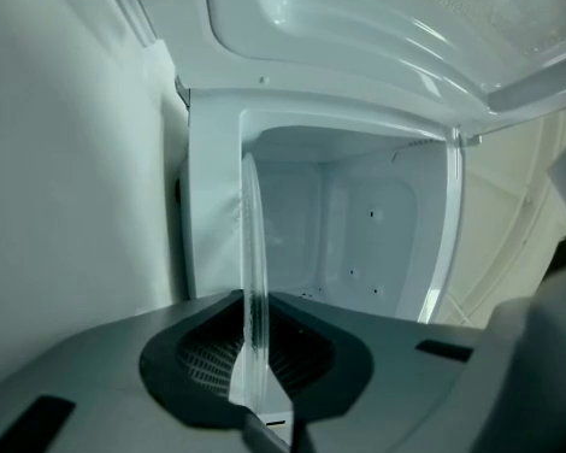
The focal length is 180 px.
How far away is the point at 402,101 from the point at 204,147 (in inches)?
4.49

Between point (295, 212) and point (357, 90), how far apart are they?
304 mm

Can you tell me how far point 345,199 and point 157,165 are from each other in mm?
299

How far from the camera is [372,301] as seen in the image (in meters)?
0.249

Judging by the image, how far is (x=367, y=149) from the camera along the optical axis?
21.4 cm

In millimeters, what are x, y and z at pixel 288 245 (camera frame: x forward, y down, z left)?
(386, 39, -12)

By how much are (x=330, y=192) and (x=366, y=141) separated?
0.532 feet

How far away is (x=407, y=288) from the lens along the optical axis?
0.583 feet

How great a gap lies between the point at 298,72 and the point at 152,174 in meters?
0.090

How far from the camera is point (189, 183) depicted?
8.4 cm

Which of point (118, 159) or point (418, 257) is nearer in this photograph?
point (118, 159)

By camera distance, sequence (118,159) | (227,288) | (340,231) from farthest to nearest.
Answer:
(340,231) → (227,288) → (118,159)

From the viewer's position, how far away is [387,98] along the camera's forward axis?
3.13 inches

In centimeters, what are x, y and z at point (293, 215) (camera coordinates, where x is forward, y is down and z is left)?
(37.7, -2.3, -2.1)

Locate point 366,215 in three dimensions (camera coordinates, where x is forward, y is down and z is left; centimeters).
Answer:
(27.3, -1.5, -12.9)

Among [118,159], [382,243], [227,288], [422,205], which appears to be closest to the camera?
[118,159]

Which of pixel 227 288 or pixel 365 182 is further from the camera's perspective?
pixel 365 182

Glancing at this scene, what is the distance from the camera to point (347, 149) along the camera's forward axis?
0.243 metres

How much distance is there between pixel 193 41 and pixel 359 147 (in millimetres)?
226

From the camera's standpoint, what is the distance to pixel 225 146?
8.3 cm

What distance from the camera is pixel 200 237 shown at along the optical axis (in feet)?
0.299

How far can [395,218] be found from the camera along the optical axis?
0.207 m

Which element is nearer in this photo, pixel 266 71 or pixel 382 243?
pixel 266 71
